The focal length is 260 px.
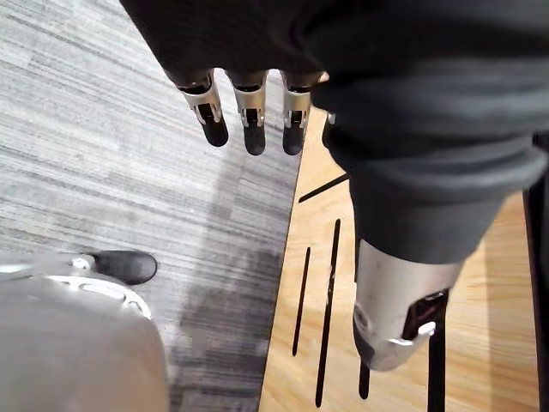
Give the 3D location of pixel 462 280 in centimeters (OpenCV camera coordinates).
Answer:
(16.9, 6.2, 24.3)

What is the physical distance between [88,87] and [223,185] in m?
0.35

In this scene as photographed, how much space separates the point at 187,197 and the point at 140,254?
0.16 m

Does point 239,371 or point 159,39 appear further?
point 239,371

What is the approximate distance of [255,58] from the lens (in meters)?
0.08

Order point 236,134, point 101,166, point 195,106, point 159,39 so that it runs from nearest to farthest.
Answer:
point 159,39, point 195,106, point 101,166, point 236,134

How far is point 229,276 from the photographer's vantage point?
0.62 m

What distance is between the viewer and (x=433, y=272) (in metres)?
0.07

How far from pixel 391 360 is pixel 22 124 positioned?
720mm

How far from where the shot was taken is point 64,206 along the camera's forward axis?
510mm

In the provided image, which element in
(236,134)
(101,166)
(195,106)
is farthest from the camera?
(236,134)

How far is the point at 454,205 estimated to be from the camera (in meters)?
0.06

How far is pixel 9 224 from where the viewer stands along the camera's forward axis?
47.1 cm

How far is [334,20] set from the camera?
0.05 meters

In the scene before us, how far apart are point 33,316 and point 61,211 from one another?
1.364 feet

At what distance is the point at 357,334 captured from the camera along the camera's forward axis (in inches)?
3.58

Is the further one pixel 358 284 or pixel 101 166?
pixel 101 166

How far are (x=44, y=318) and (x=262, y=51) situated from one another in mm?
236

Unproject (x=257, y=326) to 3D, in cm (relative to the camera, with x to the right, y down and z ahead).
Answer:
(-5.8, 27.3, 62.9)

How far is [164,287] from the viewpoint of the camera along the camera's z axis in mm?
559

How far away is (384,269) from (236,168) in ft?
2.07

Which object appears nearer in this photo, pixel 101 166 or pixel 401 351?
pixel 401 351

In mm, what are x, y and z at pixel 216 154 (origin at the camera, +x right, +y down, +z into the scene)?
(-164, -149, 655)
